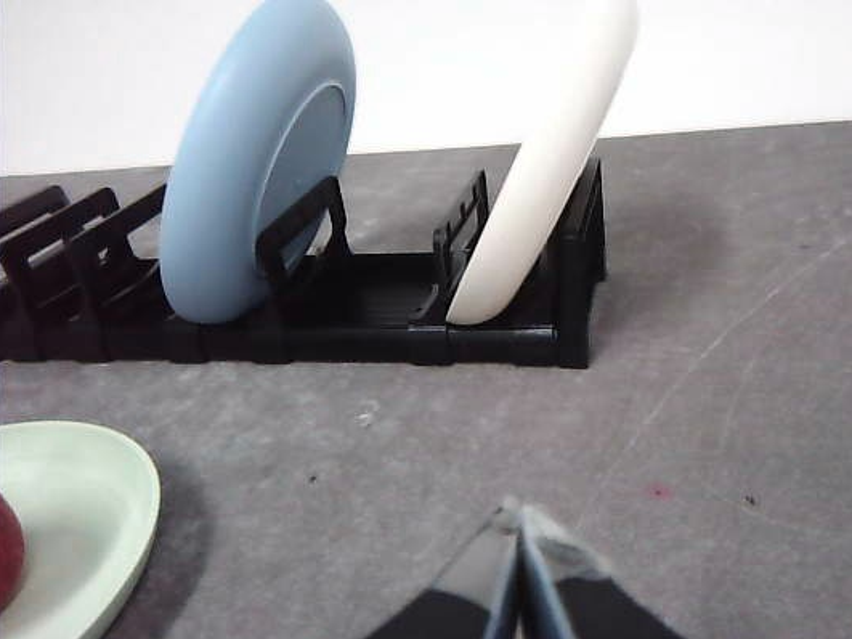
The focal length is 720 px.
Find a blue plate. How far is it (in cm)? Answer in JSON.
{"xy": [260, 153], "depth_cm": 34.0}
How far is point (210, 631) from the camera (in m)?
0.27
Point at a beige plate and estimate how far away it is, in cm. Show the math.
Position in the image: (549, 146)
Endpoints: (518, 151), (580, 177)
Size in the image = √((580 - 518)² + (177 - 151)²) = 67 px
Physical size ≈ 2.9 cm
Depth = focal length × physical size / size in the image = 720 × 2.9 / 67 = 31.2 cm
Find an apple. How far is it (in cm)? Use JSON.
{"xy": [7, 556], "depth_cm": 27.3}
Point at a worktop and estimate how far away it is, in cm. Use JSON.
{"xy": [796, 400], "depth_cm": 34.5}
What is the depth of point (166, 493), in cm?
34.2
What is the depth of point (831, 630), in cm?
24.2
